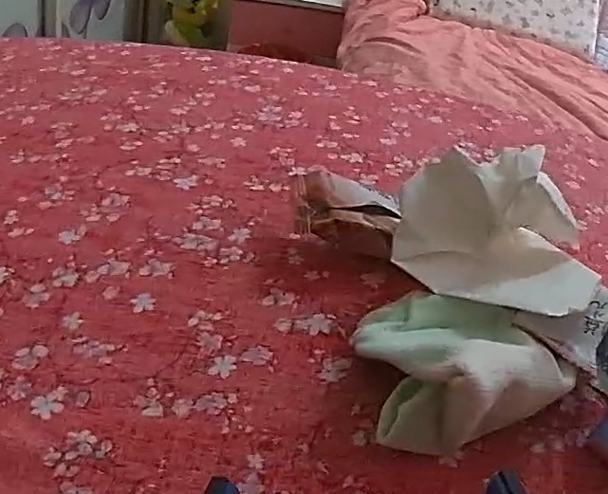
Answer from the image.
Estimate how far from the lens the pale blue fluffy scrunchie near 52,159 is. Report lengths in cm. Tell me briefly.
I don't see the pale blue fluffy scrunchie anywhere in the frame.
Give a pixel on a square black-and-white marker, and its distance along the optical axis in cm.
I don't see any square black-and-white marker in this image.
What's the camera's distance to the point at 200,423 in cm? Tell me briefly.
I'd estimate 17.4 cm.
